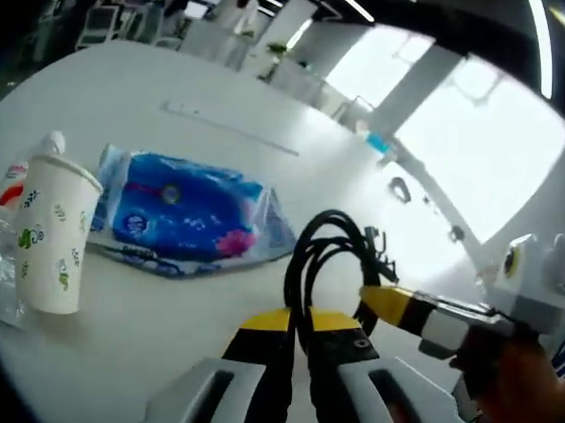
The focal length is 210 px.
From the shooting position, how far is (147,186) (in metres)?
0.15

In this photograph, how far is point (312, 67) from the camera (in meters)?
4.11

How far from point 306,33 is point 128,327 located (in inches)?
246.63

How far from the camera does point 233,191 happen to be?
200 mm

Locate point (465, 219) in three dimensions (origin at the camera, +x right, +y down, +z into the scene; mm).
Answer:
(1773, 66, 1529)

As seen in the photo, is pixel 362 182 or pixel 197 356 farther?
pixel 362 182

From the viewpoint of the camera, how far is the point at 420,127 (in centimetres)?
205.2

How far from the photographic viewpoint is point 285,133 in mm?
505

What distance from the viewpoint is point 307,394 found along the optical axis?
13.3 centimetres

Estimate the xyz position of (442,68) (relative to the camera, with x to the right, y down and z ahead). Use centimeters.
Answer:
(204.1, -192.0, 173.7)

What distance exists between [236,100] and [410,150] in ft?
7.77

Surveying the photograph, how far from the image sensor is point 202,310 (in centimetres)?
14.9

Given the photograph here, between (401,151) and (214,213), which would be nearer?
(214,213)

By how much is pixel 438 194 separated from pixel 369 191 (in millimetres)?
1850

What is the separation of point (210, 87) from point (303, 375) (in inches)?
24.23

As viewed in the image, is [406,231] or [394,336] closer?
[394,336]

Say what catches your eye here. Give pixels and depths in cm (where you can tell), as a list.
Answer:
- clear plastic bottle [7,227]
- blue tissue pack [184,206]: 18.1 cm
- white paper cup [51,234]
- thin pale strip [229,128]: 37.3 cm
- coiled black cable [328,253]
- white table [154,313]: 12.4 cm

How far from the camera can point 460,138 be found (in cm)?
162.3
